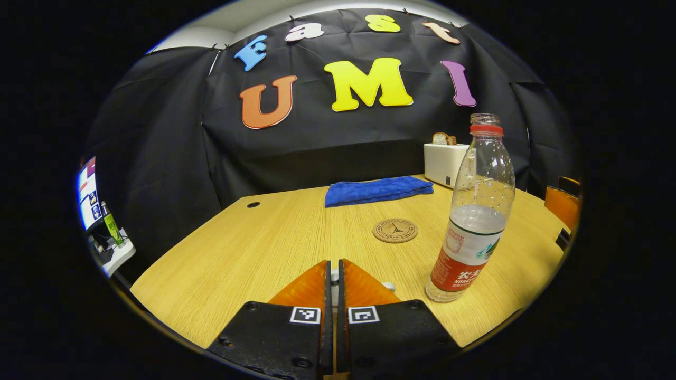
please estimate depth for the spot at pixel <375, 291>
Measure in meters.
Approx. 0.092 m.
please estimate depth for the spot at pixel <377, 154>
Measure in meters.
Approx. 0.653 m.
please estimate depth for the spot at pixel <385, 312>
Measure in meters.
Approx. 0.062 m.
